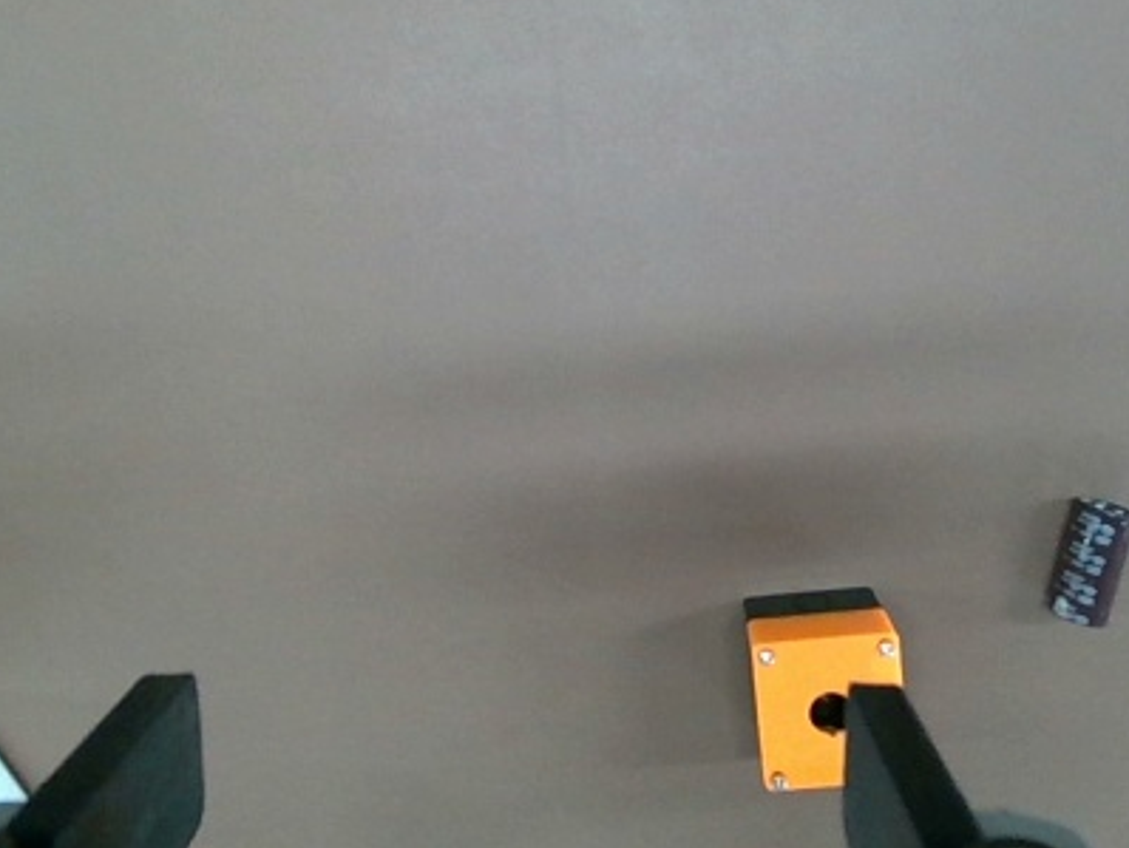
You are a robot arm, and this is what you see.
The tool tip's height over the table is 17 inches.
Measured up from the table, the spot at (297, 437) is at 0 inches.
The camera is 23 inches above the table.
